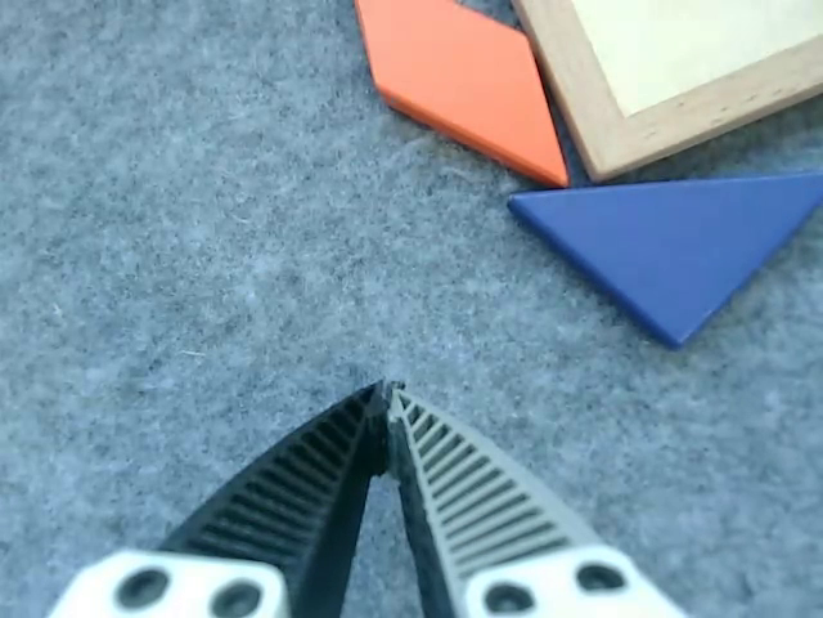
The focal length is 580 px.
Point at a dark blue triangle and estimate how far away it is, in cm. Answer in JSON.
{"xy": [682, 251], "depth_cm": 12.0}
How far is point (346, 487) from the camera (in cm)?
9.9
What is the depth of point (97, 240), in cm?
15.3
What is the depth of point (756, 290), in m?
0.125
